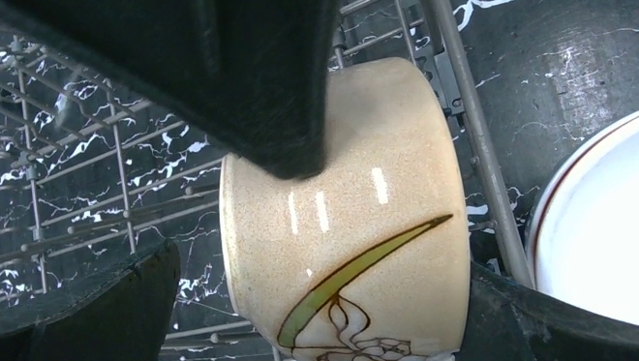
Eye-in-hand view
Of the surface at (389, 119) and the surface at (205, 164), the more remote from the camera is the surface at (205, 164).
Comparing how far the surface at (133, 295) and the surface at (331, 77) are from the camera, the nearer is the surface at (133, 295).
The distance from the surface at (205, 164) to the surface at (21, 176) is 9.6 inches.
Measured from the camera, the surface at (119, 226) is 14.9 inches away.
